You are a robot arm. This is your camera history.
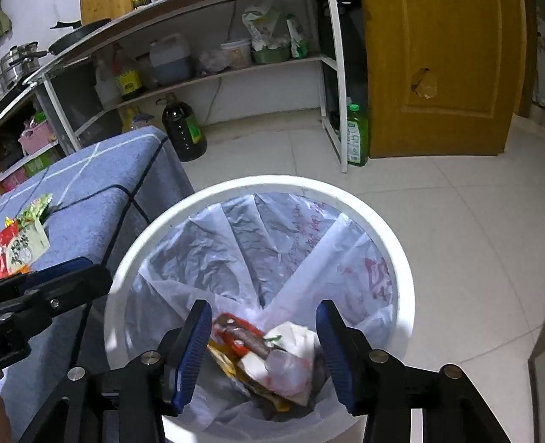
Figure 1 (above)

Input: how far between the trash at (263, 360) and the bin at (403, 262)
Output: Approximately 17.9 cm.
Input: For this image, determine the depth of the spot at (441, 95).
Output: That's 77.1 cm.
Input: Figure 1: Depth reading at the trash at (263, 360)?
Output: I'd say 25.2 cm.
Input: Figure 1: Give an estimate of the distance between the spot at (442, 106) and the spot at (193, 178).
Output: Around 108.0 cm, point to point.
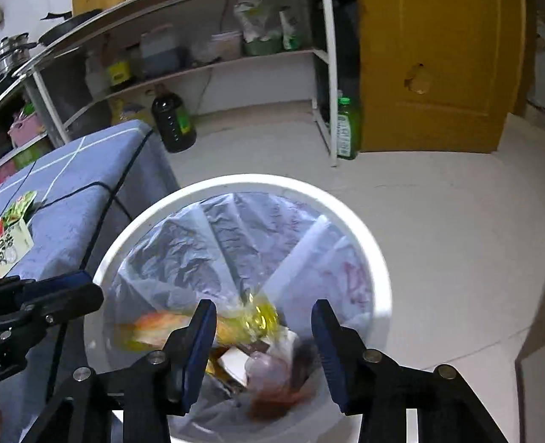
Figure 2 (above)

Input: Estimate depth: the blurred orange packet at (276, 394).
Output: 21.9 cm, roughly.
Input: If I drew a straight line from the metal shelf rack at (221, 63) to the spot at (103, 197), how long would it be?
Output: Around 83.8 cm.
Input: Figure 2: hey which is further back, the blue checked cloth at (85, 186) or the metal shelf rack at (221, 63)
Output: The metal shelf rack is deeper.
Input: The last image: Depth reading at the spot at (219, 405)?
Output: I'd say 20.1 cm.
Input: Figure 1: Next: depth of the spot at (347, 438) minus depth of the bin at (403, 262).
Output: Roughly 18.3 cm.
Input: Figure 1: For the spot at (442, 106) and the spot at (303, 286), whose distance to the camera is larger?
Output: The spot at (442, 106), by depth.
